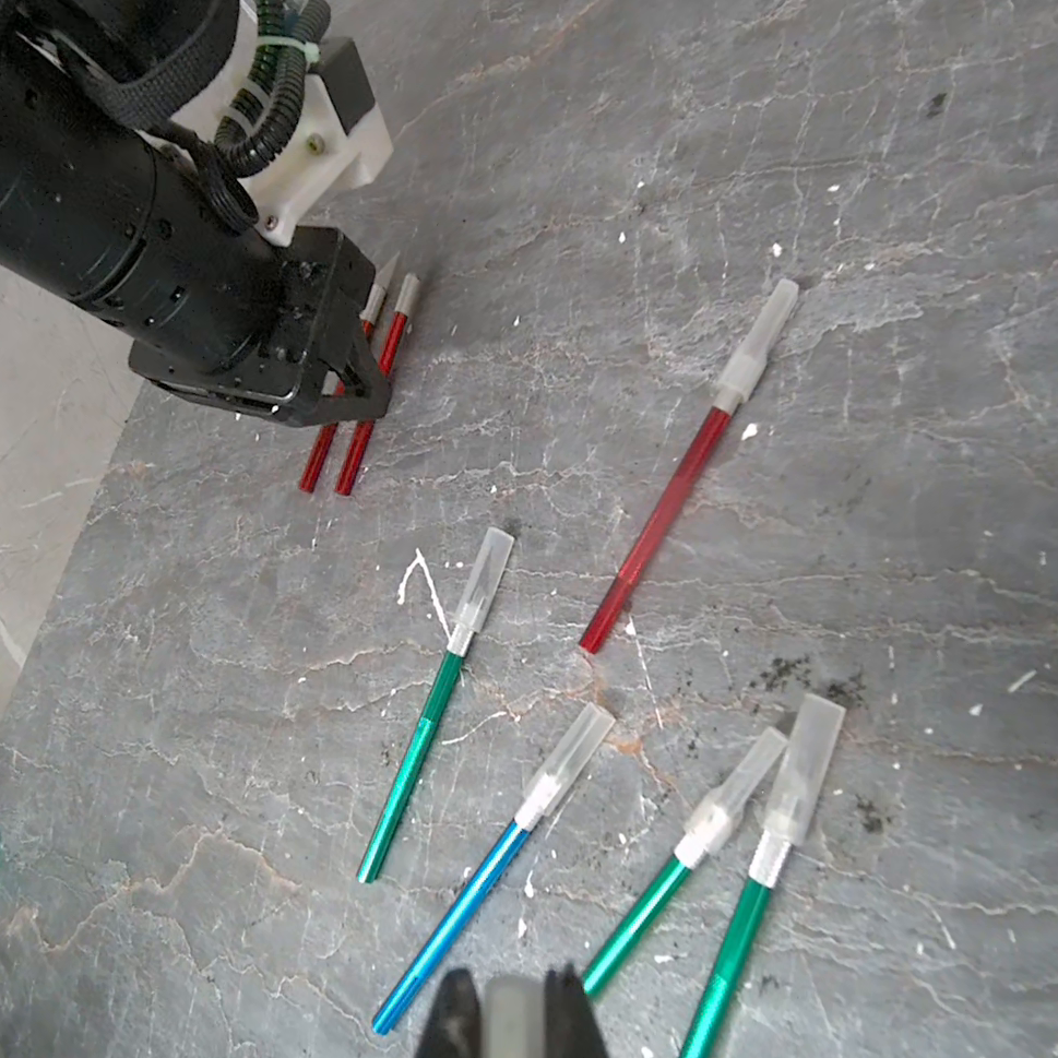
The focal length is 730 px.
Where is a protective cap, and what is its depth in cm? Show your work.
Position in the image: (560, 769)
Endpoints: (519, 825), (604, 709)
Apparent size = sqrt((604 - 519)^2 + (825 - 709)^2) = 144 px
Physical size: about 4.9 cm
Distance = focal length * physical size / apparent size = 730 * 4.9 / 144 = 24.8 cm
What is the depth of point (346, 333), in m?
0.294
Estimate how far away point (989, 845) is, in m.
0.190
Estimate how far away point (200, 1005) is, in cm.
33.7
